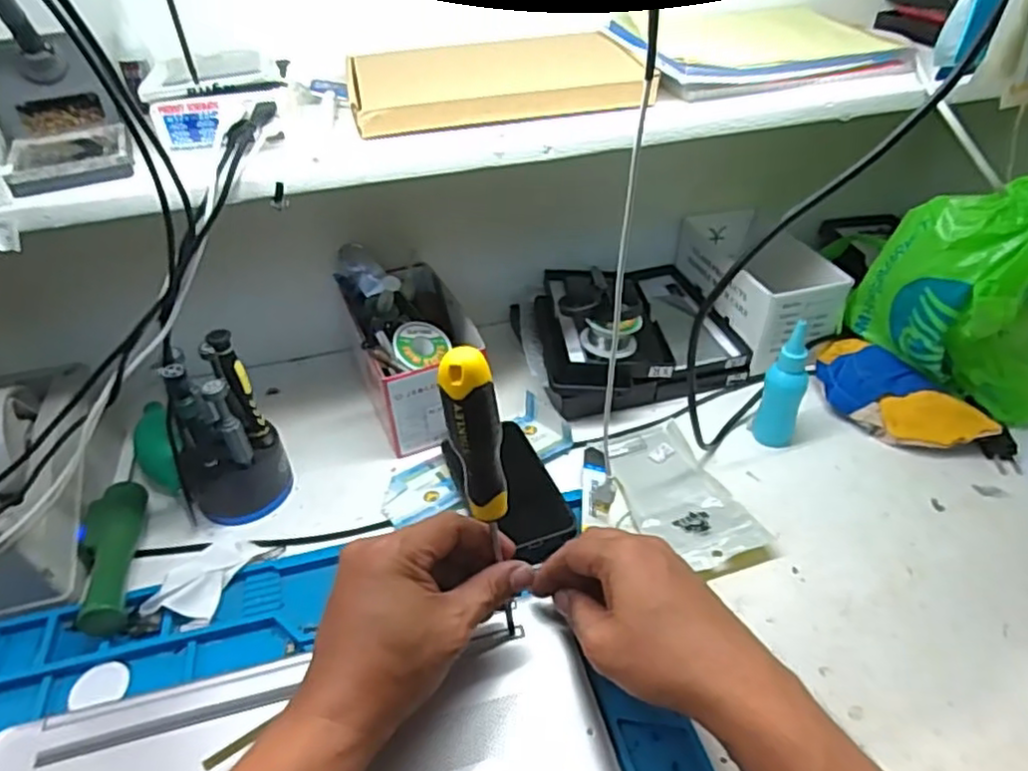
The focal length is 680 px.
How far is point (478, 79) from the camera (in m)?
0.506
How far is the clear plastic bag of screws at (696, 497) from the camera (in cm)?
57.6
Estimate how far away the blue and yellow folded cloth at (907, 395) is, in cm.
64.1
